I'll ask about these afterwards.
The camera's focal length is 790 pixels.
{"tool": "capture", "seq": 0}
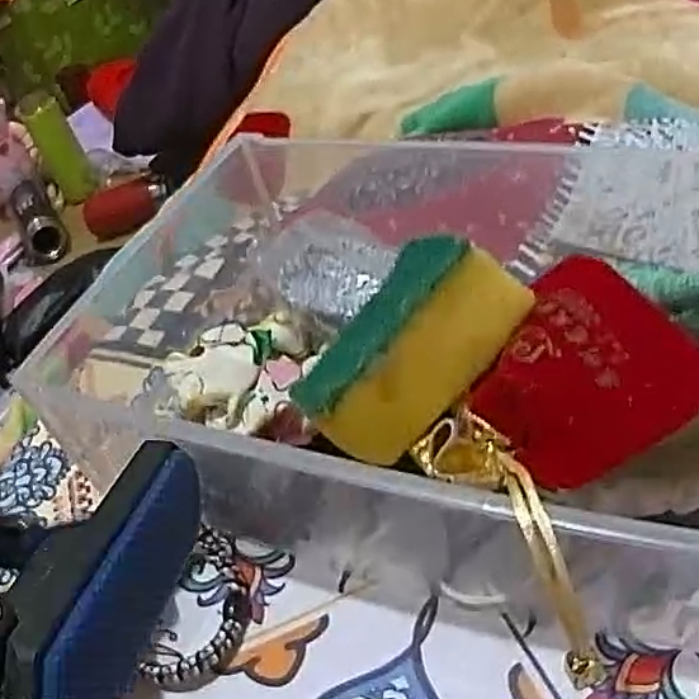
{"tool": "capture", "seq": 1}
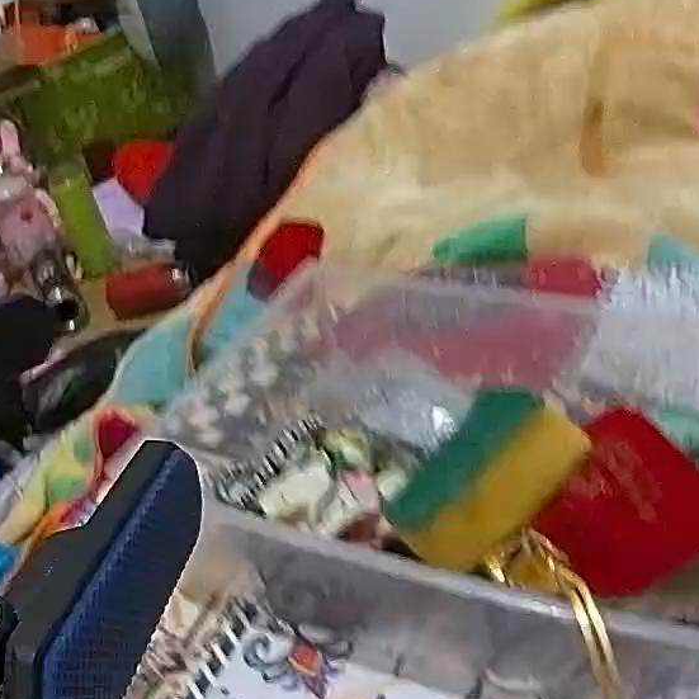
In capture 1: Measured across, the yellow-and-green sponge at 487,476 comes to 39 mm.
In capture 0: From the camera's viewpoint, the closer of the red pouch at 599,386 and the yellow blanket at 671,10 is the red pouch.
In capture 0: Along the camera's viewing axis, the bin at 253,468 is 211 mm out.
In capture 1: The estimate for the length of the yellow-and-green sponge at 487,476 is 67 mm.
